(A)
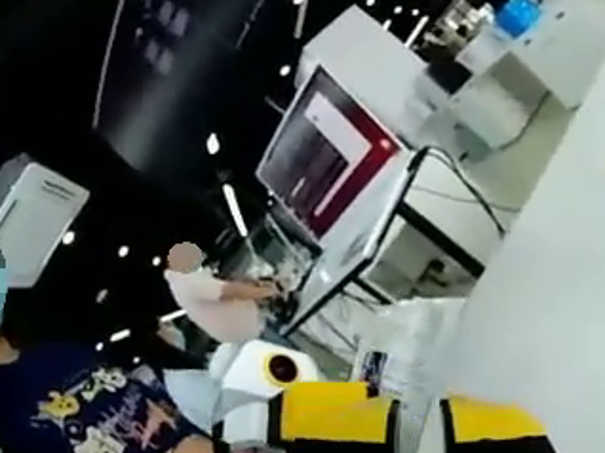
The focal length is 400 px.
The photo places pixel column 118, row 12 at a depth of 2.3ft.
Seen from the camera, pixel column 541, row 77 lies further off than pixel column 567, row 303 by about 7.2ft.
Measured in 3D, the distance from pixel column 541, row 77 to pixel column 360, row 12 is 8.8ft.
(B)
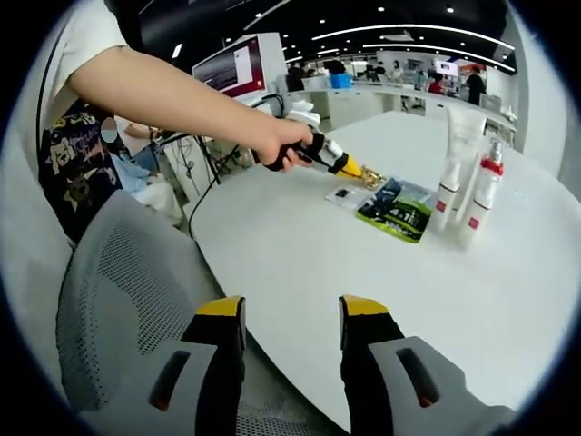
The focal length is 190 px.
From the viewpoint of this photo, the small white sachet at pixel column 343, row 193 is 1.2ft away.
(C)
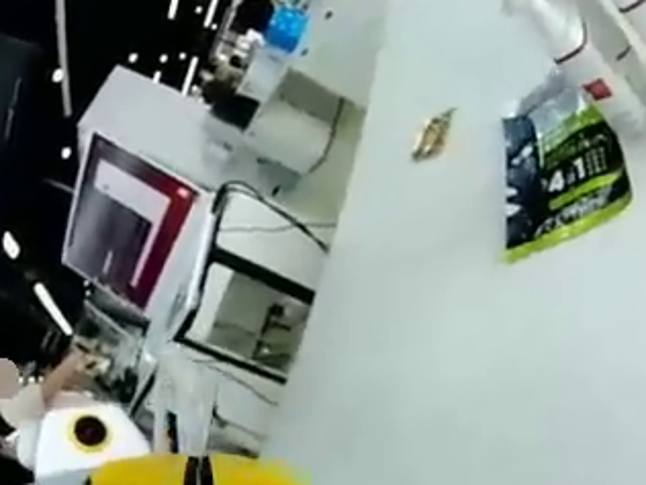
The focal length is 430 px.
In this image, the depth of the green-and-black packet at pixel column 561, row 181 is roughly 0.9ft.
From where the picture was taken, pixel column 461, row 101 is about 1.6ft away.
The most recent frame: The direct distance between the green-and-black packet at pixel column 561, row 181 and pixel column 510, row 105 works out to 0.4ft.
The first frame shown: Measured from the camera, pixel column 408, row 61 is 14.0ft away.
